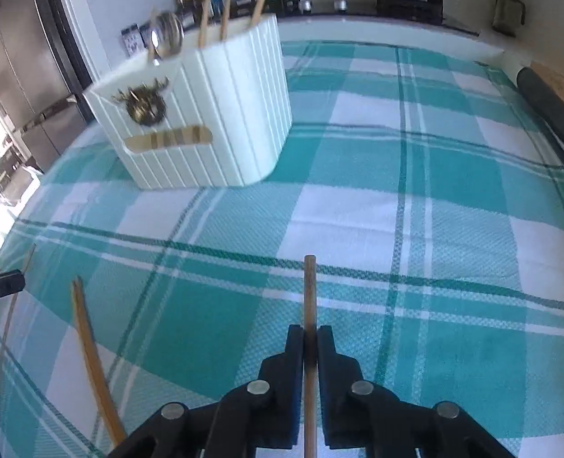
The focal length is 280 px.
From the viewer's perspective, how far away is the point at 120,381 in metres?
0.149

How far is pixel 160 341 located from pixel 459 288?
20.2 centimetres

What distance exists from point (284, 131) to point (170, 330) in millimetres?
207

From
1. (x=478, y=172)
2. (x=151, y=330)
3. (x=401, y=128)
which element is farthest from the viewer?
(x=401, y=128)

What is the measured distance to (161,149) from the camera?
0.717ft

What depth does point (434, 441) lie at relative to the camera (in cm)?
5.1

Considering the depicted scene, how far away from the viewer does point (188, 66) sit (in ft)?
0.499

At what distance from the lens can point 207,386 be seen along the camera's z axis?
0.466ft

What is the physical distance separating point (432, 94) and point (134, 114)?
0.358 metres

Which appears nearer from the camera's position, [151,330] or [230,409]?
[230,409]

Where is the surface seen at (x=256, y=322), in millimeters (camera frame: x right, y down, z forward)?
(-16, 57, 163)

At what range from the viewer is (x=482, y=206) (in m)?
0.185

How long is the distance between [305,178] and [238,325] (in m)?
0.133

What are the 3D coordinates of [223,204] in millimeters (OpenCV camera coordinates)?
(-50, -22, 232)

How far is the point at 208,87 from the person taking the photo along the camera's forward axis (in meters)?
0.165

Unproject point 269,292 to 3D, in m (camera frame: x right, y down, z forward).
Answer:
(-0.008, 0.040, 0.174)

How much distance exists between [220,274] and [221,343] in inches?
1.96

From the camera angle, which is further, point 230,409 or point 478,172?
point 478,172

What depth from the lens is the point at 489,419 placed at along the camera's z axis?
3.73 inches

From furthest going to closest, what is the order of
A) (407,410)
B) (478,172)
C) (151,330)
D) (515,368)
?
1. (478,172)
2. (151,330)
3. (515,368)
4. (407,410)

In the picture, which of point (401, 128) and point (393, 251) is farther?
point (401, 128)

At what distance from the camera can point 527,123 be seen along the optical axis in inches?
9.93

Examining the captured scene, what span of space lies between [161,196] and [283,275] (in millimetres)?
156
